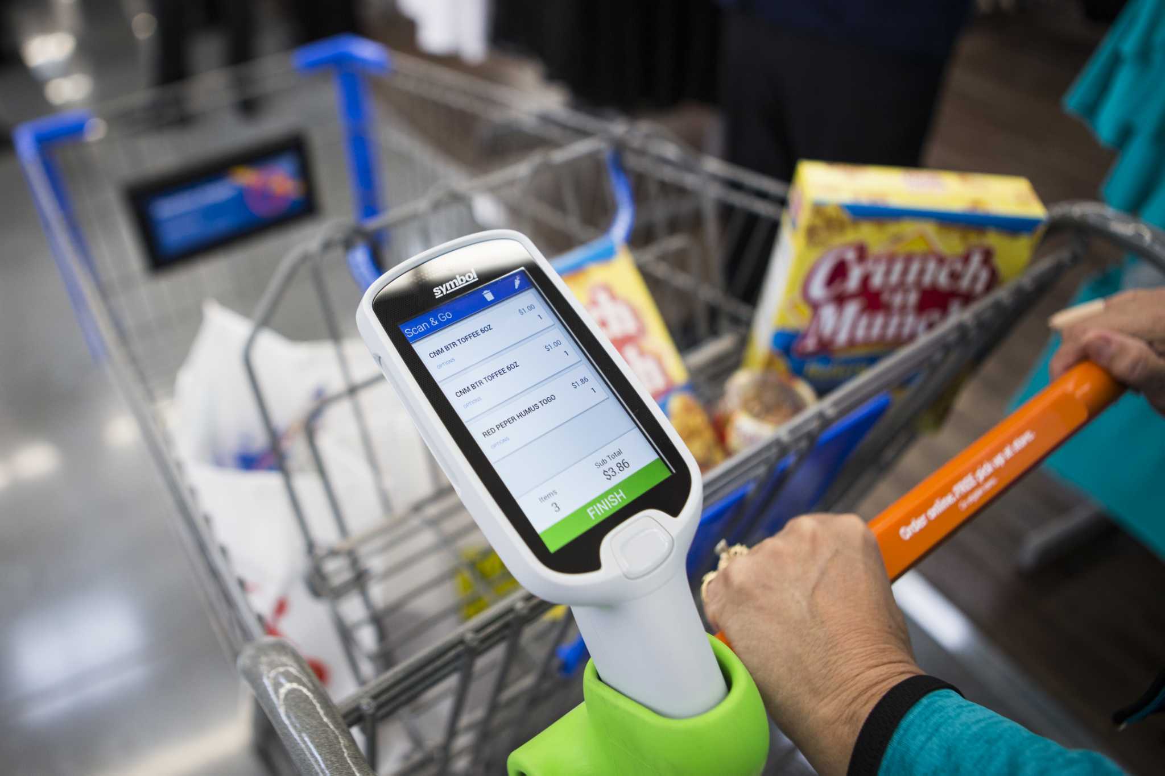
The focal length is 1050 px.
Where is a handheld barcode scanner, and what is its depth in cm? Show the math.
Pixel: (552, 454)
Endpoints: (426, 252), (710, 709)
Size in pixels = √((710 − 426)² + (709 − 252)²) = 538 px
True size ≈ 19.0 cm
Distance from the camera = focal length × true size ÷ size in pixels = 1050 × 19.0 ÷ 538 = 37.1 cm
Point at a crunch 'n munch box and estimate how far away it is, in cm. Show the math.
Pixel: (883, 262)
Endpoints: (750, 334), (1030, 185)
Size in pixels = √((1030 − 750)² + (334 − 185)²) = 317 px
True size ≈ 18.3 cm
Distance from the camera = focal length × true size ÷ size in pixels = 1050 × 18.3 ÷ 317 = 60.6 cm
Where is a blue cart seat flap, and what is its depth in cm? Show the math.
Pixel: (777, 514)
Endpoints: (558, 663), (889, 405)
Size in pixels = √((889 − 558)² + (663 − 405)²) = 420 px
True size ≈ 21.6 cm
Distance from the camera = focal length × true size ÷ size in pixels = 1050 × 21.6 ÷ 420 = 54.0 cm
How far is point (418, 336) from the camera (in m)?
0.374
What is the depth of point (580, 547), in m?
0.352
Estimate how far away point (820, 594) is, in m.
0.396
